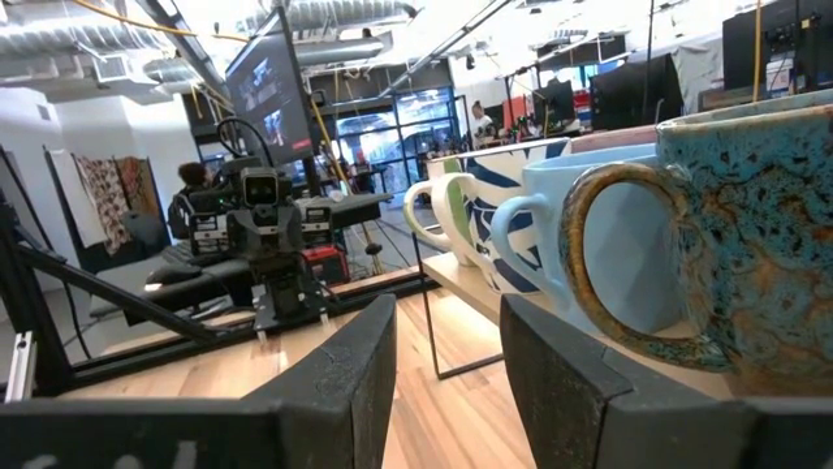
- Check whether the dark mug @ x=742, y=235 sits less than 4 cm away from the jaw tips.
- no
